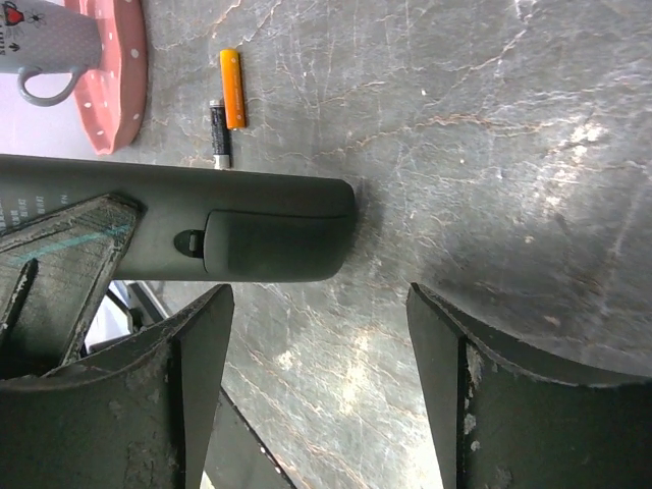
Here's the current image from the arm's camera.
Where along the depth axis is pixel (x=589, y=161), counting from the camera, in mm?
108 millimetres
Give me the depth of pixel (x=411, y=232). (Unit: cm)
15.7 centimetres
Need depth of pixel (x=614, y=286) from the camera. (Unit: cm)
10.9 centimetres
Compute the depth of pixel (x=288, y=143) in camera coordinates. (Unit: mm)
206 millimetres
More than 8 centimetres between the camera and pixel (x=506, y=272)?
yes
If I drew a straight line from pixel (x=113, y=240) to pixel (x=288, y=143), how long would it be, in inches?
4.0 inches
